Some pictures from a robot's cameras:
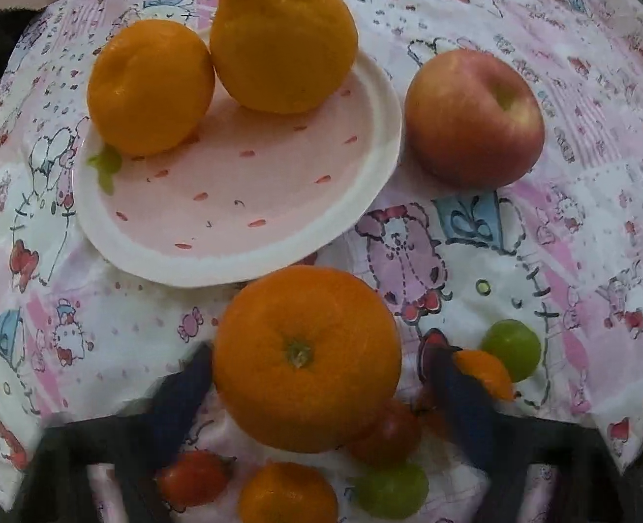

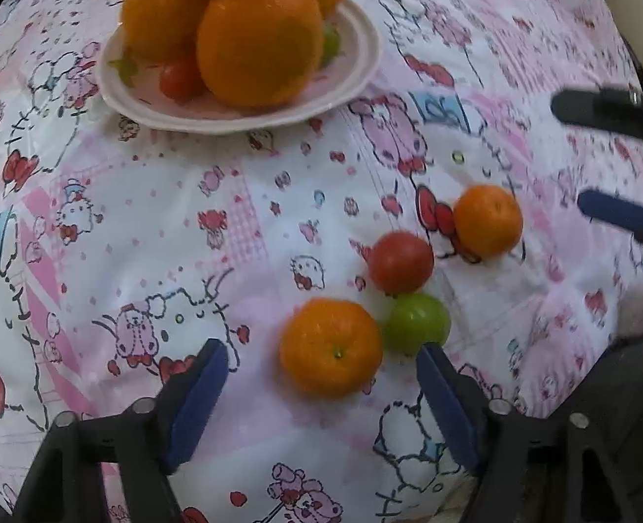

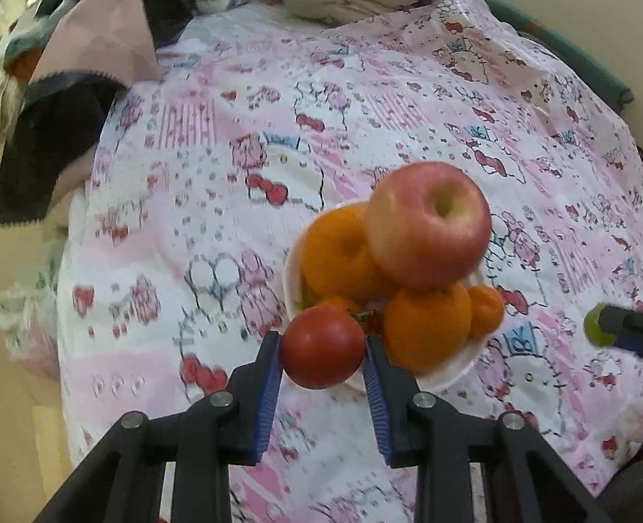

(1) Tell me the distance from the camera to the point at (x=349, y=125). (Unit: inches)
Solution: 16.4 in
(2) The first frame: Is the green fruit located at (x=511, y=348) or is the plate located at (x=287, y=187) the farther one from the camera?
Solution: The plate
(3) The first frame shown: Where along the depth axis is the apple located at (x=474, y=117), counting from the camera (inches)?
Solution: 4.5 in
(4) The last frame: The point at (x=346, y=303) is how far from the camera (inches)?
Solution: 9.1 in
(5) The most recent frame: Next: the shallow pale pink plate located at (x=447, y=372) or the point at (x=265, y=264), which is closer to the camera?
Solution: The shallow pale pink plate located at (x=447, y=372)
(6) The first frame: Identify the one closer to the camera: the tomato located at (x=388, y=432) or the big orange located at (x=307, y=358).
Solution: The big orange
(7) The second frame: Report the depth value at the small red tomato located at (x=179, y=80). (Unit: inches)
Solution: 5.6 in
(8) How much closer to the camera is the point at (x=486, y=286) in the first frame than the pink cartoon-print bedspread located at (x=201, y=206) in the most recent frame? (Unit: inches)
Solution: 6.0 in
